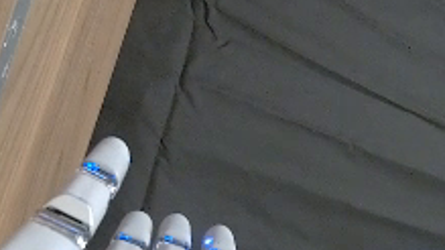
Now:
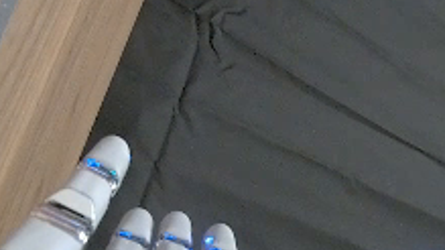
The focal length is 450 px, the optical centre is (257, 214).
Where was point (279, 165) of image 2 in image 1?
[279, 135]
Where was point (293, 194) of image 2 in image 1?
[294, 162]
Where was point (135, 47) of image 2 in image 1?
[135, 30]
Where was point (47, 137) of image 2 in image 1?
[66, 108]
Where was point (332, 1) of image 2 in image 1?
out of view
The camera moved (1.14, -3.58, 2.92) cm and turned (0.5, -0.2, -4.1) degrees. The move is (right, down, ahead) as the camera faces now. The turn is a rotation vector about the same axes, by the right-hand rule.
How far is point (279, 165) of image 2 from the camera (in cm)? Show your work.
Match in image 1: (279, 135)
Lens distortion: small, but non-square pixels can throw off triangulation
Depth ≈ 65.2 cm
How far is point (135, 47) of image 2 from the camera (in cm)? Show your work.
Match in image 1: (135, 30)
Lens distortion: small, but non-square pixels can throw off triangulation
Depth ≈ 57.9 cm
